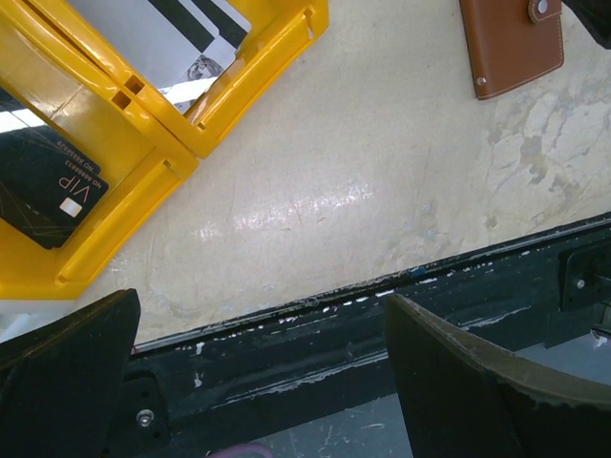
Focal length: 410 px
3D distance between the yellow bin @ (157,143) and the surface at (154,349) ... 0.17 m
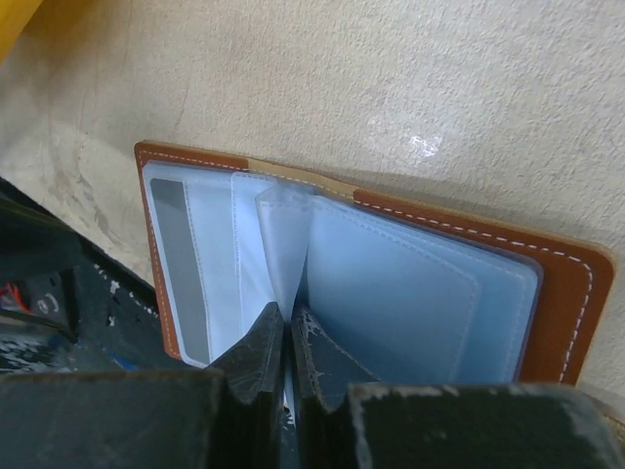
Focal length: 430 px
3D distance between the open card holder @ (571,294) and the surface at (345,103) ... 0.07 m
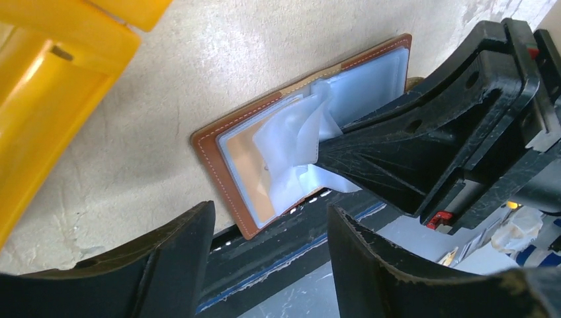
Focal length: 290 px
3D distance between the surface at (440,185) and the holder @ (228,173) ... 0.12 m
